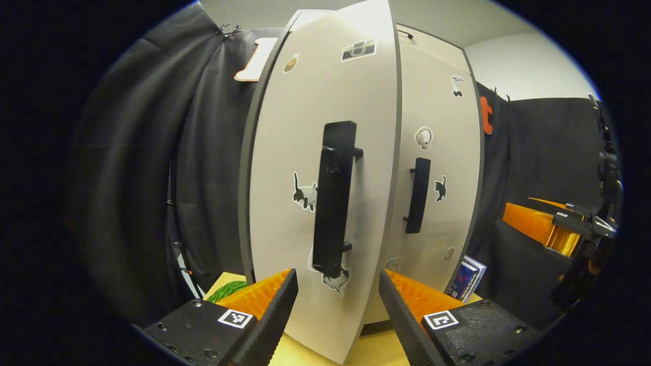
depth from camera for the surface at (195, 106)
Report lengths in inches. 21.4 inches
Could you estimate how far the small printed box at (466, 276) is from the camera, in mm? 338 millimetres
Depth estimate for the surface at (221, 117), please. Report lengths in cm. 61.0 centimetres
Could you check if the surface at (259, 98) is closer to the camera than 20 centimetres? No
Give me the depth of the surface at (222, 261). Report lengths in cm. 66.6 centimetres
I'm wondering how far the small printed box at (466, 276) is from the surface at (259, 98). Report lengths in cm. 67.4 centimetres
